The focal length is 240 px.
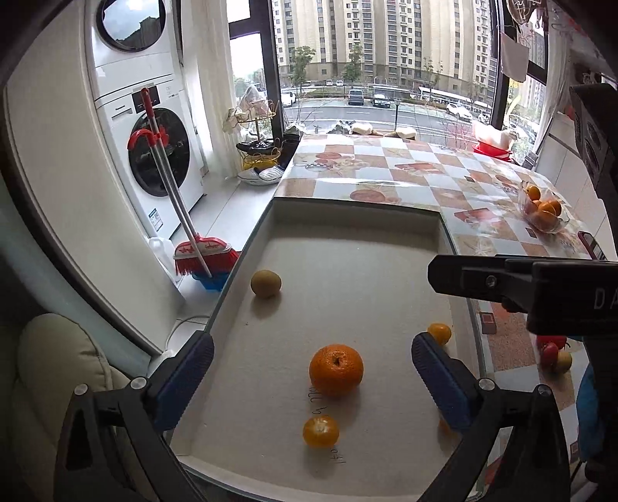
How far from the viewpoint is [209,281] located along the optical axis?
0.90m

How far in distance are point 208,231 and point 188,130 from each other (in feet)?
2.81

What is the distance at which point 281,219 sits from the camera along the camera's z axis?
0.960ft

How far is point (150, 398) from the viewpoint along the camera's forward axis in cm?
5.5

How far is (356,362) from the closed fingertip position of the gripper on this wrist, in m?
0.04

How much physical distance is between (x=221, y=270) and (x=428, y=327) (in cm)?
80.1

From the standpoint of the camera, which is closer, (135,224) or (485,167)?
(485,167)

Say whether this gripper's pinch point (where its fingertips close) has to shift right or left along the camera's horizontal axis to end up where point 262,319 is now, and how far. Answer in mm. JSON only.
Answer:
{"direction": "left", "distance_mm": 43}

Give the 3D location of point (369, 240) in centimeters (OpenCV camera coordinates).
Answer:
(6.8, -2.8, 27.1)

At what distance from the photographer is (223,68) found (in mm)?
1053

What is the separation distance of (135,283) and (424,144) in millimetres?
953

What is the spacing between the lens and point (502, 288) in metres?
0.07

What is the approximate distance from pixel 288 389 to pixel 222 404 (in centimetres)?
5.4

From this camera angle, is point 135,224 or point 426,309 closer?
point 426,309

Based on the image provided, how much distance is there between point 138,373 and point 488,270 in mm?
957

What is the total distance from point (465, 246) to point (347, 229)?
0.520 ft

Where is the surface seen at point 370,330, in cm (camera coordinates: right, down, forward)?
(5.1, 5.6, 19.4)

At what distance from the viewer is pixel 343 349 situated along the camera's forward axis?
153 mm

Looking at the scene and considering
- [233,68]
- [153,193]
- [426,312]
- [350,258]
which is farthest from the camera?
[233,68]

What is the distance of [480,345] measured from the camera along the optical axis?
0.460ft

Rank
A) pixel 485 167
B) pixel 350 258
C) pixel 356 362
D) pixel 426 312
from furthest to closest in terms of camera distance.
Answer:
1. pixel 485 167
2. pixel 350 258
3. pixel 426 312
4. pixel 356 362

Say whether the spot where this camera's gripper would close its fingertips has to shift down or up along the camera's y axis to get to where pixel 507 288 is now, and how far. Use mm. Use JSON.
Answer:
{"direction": "up", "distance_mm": 26}

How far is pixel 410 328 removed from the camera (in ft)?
0.63

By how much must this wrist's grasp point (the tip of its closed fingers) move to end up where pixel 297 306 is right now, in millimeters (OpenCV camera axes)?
(-12, 4, 84)

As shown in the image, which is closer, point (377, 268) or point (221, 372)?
point (221, 372)

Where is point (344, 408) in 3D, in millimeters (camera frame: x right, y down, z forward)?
(24, 104, 148)

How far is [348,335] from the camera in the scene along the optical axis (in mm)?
191
